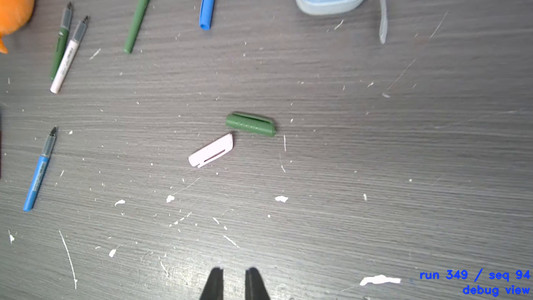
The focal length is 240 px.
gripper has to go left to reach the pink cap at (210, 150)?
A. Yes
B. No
A
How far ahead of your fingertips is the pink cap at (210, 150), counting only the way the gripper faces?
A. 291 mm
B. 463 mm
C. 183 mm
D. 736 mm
C
